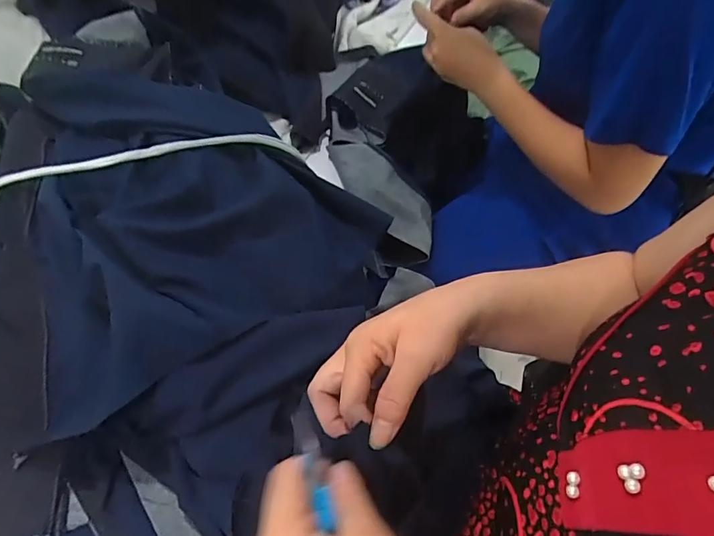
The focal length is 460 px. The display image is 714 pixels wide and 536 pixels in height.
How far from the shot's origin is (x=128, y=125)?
1.832ft

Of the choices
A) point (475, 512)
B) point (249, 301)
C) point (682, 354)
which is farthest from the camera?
point (249, 301)

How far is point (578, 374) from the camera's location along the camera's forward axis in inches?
9.45

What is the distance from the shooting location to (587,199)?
1.829 feet

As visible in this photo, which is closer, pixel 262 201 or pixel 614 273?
pixel 614 273

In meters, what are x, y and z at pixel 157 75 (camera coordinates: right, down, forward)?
(-0.288, -0.280, 0.691)

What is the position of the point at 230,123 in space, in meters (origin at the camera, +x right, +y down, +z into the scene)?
(-0.148, -0.172, 0.556)

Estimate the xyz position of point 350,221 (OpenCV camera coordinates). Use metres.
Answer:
(-0.007, -0.059, 0.586)

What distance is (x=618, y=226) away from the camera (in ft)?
2.04

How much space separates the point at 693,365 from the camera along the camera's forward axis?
19.2 centimetres

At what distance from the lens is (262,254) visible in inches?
20.30

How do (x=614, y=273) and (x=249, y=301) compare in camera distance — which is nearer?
(x=614, y=273)

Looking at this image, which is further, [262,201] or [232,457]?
[262,201]

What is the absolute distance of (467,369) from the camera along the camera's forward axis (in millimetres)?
421

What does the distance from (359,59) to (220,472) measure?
800mm

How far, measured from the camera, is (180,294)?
1.515ft

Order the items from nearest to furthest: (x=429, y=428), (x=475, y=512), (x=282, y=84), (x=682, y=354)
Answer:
(x=682, y=354)
(x=475, y=512)
(x=429, y=428)
(x=282, y=84)

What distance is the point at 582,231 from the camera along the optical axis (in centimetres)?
63.2

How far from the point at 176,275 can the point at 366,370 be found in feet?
0.88

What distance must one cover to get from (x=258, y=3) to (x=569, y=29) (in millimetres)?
638

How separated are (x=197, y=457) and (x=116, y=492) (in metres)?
0.09

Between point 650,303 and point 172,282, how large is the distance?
412 mm

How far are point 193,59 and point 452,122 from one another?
17.15 inches
